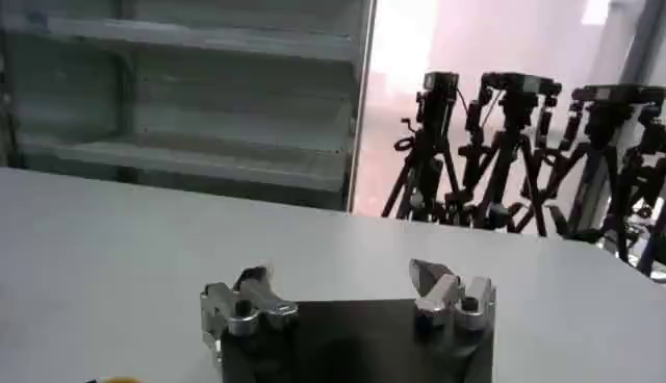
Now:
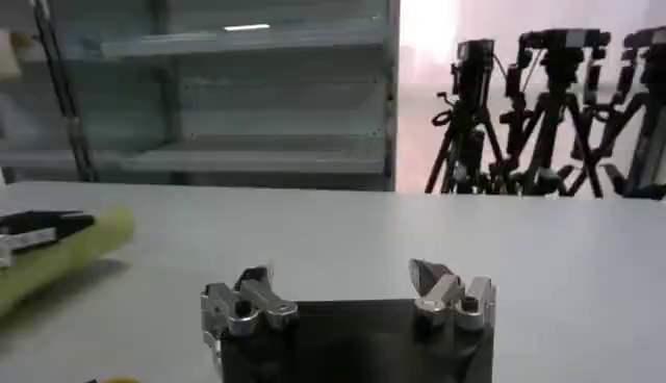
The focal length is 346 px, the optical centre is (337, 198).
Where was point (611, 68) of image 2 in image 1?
[560, 116]
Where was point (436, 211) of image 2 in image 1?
[387, 236]
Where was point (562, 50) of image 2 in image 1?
[519, 93]
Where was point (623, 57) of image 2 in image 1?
[571, 108]
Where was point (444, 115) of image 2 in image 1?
[406, 141]
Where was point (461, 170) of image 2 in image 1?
[418, 197]
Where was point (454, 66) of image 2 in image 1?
[419, 94]
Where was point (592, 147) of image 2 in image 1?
[540, 188]
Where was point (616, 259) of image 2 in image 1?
[558, 301]
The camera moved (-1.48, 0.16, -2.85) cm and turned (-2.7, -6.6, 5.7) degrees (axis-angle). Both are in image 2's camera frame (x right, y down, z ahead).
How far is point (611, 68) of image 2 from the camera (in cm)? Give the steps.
In image 1: (560, 116)
Lens distortion: small
Without the rotation = (560, 116) rotated by (2.7, 6.6, -5.7) degrees = (614, 64)
Disparity in y = 64 - 68 = -4 px, too small to triangulate
Estimated depth ≈ 113.8 cm
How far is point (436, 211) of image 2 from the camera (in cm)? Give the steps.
In image 1: (387, 236)
Lens distortion: small
Without the rotation = (387, 236) rotated by (2.7, 6.6, -5.7) degrees = (431, 213)
Disparity in x = 431 - 436 = -5 px, too small to triangulate
Estimated depth ≈ 49.9 cm
